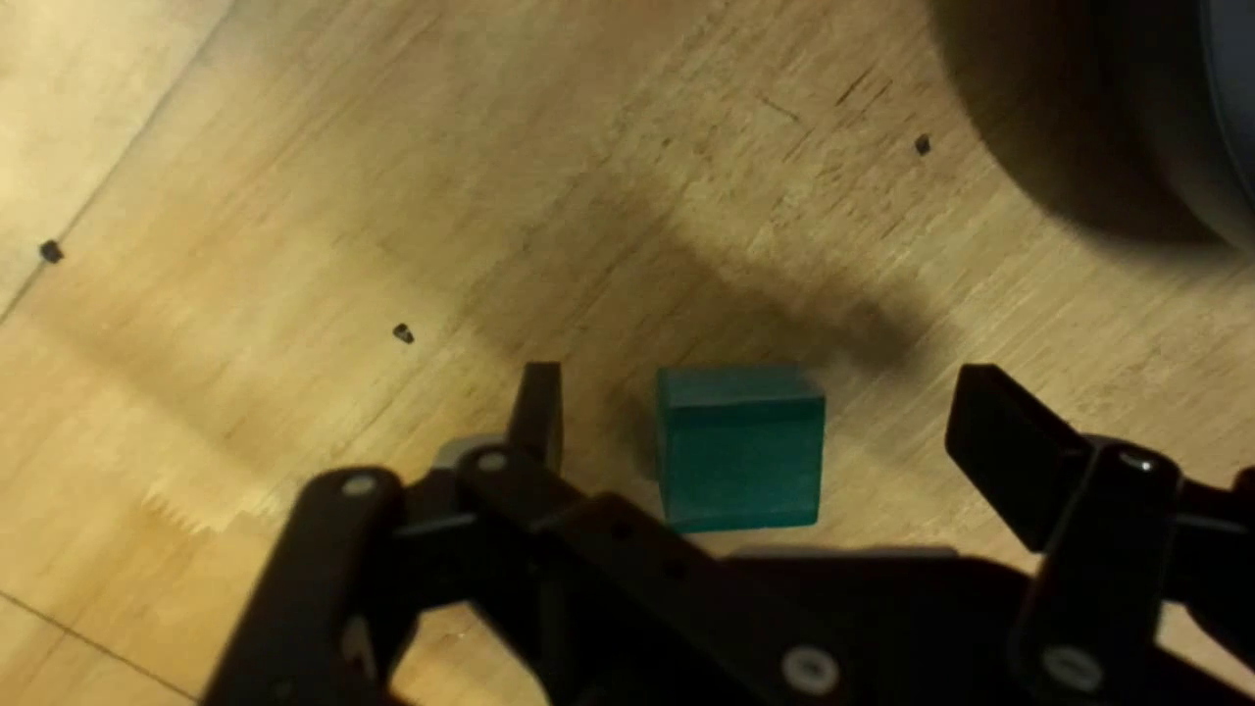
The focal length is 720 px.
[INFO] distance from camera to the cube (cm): 17.4
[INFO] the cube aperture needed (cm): 4.0
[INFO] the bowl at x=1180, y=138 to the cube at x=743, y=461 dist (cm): 11.3
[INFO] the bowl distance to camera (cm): 14.6
